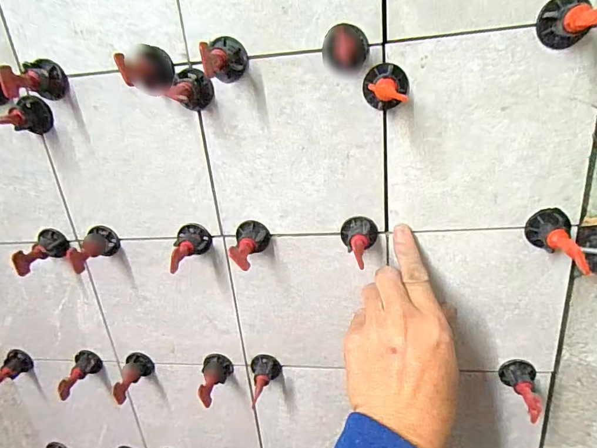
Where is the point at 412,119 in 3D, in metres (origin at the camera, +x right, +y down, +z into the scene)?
(0.087, -0.080, 0.304)

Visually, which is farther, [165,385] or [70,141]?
[165,385]

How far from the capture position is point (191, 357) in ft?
1.428

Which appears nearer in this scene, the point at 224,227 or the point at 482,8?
the point at 482,8

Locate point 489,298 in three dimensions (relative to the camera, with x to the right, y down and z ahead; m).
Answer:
(0.169, 0.066, 0.351)

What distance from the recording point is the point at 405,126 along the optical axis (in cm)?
30.7

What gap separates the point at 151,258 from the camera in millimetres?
387

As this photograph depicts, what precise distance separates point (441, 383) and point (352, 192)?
6.25 inches

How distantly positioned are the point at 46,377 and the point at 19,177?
0.813ft

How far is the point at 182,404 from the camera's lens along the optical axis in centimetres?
46.3

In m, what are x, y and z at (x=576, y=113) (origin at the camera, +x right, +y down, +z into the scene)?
(0.201, -0.080, 0.288)

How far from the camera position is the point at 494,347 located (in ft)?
1.215

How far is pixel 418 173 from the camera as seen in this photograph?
318mm

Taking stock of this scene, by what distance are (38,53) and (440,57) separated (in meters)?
0.317

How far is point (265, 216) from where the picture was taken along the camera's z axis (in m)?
0.354

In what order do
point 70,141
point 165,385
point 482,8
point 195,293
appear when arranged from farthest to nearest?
point 165,385, point 195,293, point 70,141, point 482,8

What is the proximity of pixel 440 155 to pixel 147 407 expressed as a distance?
0.422 metres

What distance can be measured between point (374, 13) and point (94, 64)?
0.224 m

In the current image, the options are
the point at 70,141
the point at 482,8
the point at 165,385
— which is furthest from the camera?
the point at 165,385

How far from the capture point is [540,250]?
0.328 meters

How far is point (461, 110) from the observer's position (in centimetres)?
29.7

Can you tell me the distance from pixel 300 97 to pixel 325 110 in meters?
0.022

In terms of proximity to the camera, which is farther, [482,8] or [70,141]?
[70,141]
